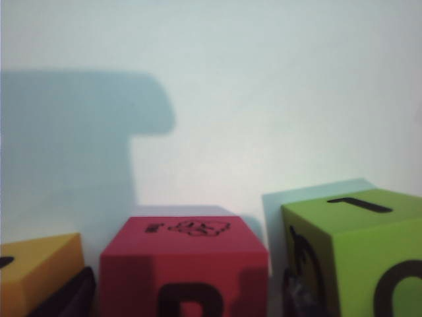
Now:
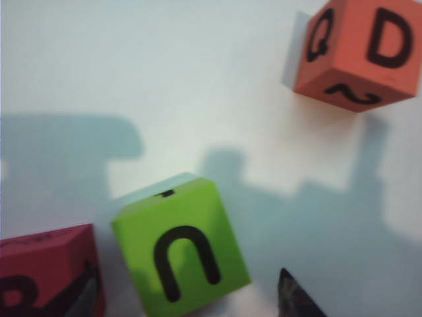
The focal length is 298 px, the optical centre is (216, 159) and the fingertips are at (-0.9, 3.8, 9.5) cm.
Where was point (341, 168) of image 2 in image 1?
out of view
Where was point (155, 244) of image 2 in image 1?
[379, 281]
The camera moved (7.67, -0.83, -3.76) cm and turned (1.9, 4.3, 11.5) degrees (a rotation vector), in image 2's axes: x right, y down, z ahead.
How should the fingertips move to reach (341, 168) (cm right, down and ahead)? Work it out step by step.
In image 1: out of view, so can't triangulate
Depth: about 20.8 cm
Right of the camera = (x - centre x) * depth / focal length = (341 - 216) * 20.8 / 298 = 8.7 cm
Down from the camera = (y - centre y) * depth / focal length = (168 - 159) * 20.8 / 298 = 0.6 cm
Offset = (right, down, depth) - fingertips = (8.7, 0.6, 20.8) - (-0.9, 3.8, 9.5) = (9.6, -3.2, 11.3) cm
Would the fingertips close on that exact spot? no
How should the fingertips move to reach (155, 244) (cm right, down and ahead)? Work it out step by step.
In image 1: (379, 281)
Lens distortion: small
Without the rotation = (379, 281) rotated by (-1.9, -4.3, -11.5) degrees = (374, 255)
Parallax in x = 374 - 155 = 219 px
Pixels from centre = 374 - 216 = 158 px
Depth = (focal length * move right - pixels from centre * move ahead) / parallax = (298 * 7.67 - 158 * (-3.76)) / 219 = (2285.66 - (-594.08)) / 219 = 2879.74 / 219 = 13.1 cm
Right of the camera = (x - centre x) * depth / focal length = (155 - 216) * 13.1 / 298 = -2.7 cm
Down from the camera = (y - centre y) * depth / focal length = (244 - 159) * 13.1 / 298 = 3.7 cm
Offset = (right, down, depth) - fingertips = (-2.7, 3.7, 13.1) - (-0.9, 3.8, 9.5) = (-1.8, -0.1, 3.6) cm
Would the fingertips close on that exact spot? no
